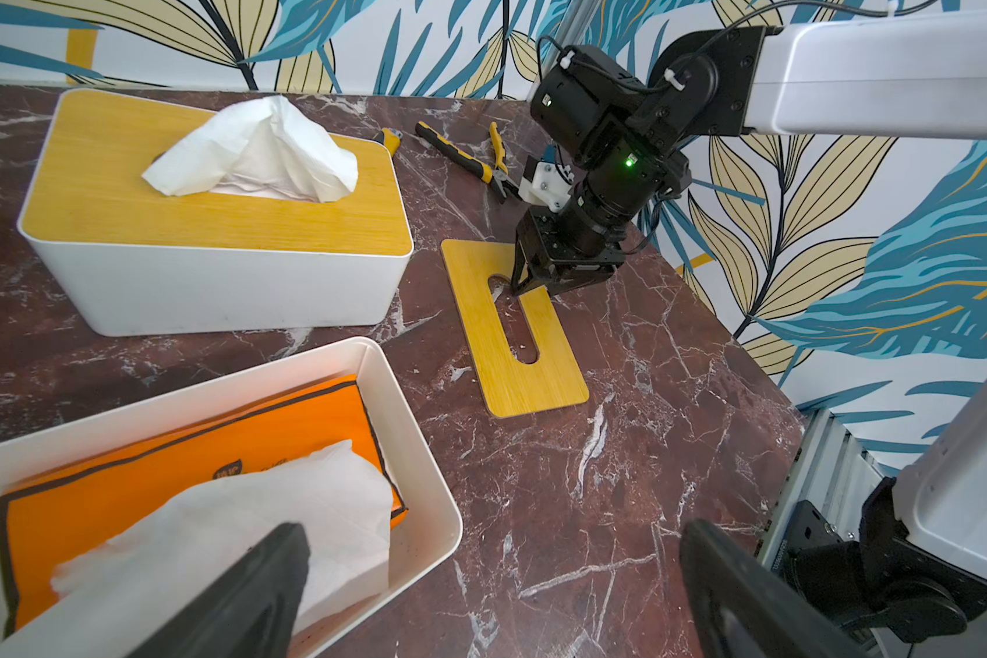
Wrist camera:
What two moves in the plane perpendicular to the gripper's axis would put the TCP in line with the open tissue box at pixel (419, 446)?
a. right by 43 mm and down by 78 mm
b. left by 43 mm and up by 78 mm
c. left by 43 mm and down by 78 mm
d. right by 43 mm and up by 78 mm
c
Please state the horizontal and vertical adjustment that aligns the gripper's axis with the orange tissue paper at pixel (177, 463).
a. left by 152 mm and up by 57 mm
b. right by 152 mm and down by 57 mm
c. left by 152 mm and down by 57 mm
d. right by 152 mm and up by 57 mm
c
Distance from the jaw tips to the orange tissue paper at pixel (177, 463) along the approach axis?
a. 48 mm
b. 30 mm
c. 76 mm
c
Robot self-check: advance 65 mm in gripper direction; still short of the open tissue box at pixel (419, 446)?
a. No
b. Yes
b
